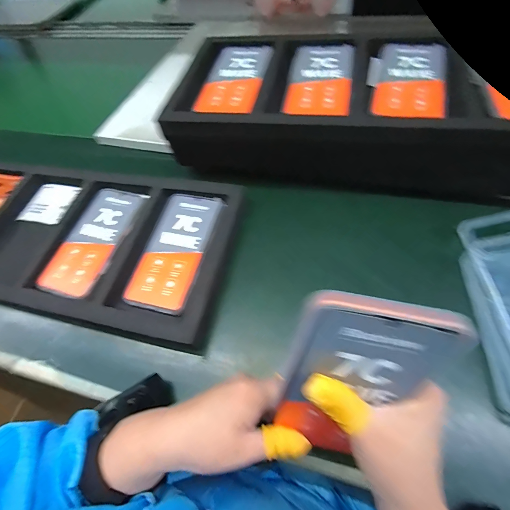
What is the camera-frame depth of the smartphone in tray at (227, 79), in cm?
41.4
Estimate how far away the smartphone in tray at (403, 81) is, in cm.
36.9
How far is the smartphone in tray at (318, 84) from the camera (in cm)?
39.0
